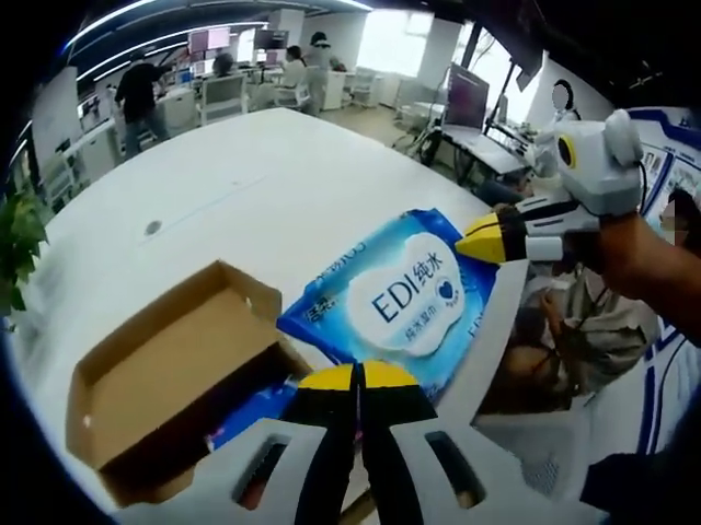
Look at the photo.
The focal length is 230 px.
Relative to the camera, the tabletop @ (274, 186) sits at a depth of 45.1 centimetres.
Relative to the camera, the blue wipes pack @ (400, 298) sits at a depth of 15.1 centimetres.
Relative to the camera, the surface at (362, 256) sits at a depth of 15.5 centimetres.
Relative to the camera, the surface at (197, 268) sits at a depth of 29.1 centimetres.
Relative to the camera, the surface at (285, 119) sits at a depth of 76.8 centimetres.
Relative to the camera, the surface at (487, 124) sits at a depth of 122.4 centimetres.
